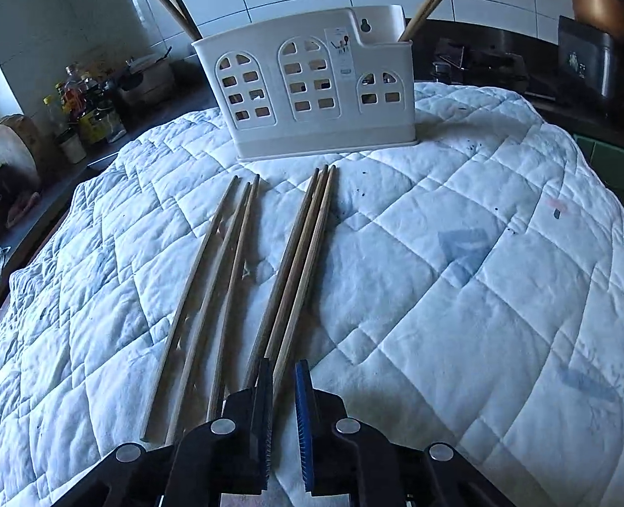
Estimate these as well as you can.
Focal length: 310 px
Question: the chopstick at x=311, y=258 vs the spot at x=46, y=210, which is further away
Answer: It's the spot at x=46, y=210.

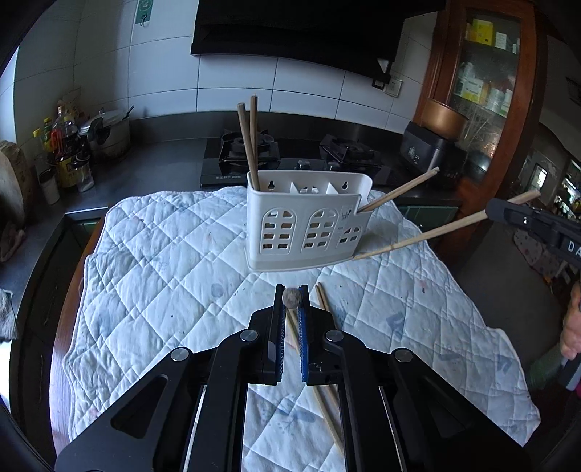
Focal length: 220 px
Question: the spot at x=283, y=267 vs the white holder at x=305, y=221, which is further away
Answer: It's the spot at x=283, y=267.

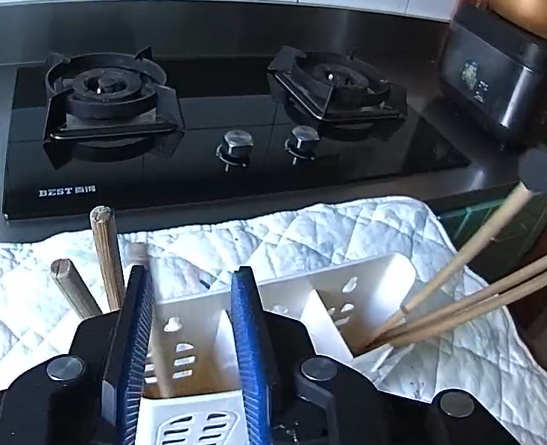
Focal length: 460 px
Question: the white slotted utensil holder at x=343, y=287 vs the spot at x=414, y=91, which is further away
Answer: It's the spot at x=414, y=91.

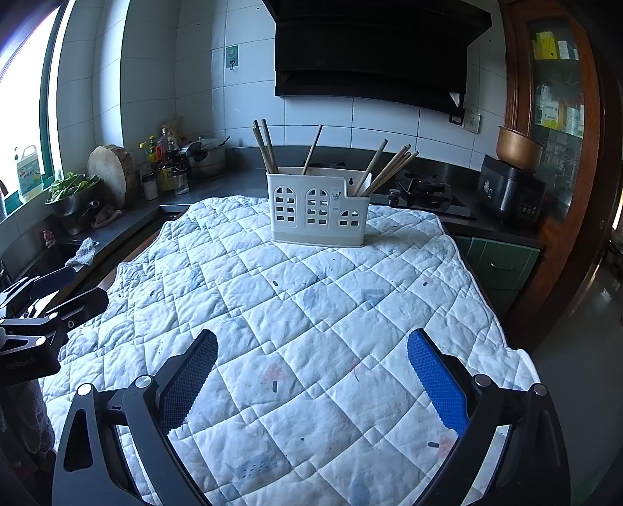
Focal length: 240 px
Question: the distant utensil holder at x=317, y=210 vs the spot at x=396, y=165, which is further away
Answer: It's the distant utensil holder at x=317, y=210.

